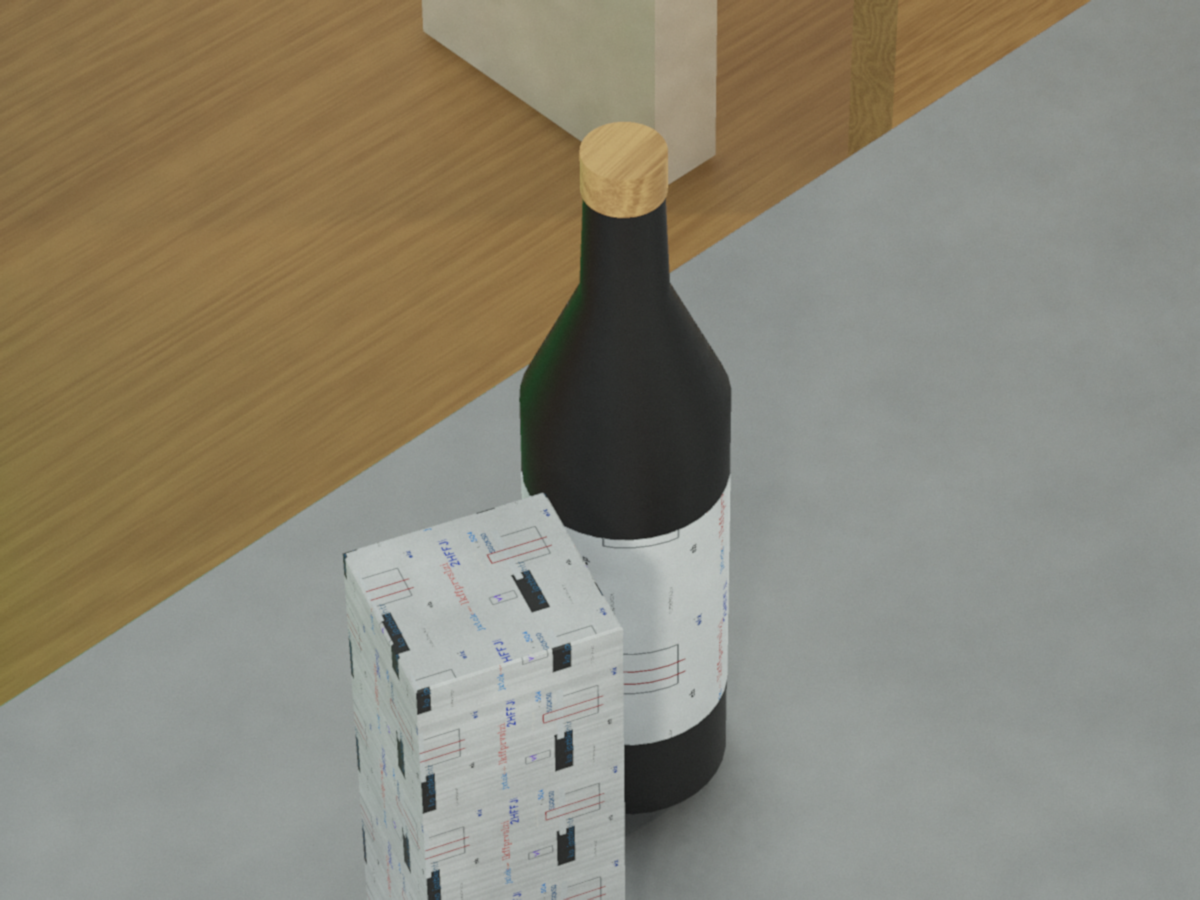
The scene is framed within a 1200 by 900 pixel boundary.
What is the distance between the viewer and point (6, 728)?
175.1 cm

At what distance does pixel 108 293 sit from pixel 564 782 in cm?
166.9

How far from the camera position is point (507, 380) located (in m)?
1.887

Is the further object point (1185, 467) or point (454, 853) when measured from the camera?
point (1185, 467)

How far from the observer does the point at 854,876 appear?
1.695 meters

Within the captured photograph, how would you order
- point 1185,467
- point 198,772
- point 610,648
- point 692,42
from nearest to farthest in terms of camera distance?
point 610,648 < point 198,772 < point 1185,467 < point 692,42

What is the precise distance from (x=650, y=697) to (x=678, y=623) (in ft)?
0.123

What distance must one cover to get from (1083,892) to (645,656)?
190 millimetres

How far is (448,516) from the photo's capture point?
6.006 ft

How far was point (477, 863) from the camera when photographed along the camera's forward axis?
5.155 ft

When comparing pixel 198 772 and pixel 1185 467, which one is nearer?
pixel 198 772

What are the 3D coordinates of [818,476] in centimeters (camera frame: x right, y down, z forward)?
(8.9, 1.1, 184.5)

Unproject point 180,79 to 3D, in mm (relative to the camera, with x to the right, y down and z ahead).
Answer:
(-311, -274, 3344)

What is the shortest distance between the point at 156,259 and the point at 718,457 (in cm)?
164.0

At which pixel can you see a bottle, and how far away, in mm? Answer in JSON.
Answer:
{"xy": [640, 465], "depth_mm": 1586}

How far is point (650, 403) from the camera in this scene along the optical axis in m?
1.579

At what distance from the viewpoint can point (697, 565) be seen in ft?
5.365

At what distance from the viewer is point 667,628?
1649 mm
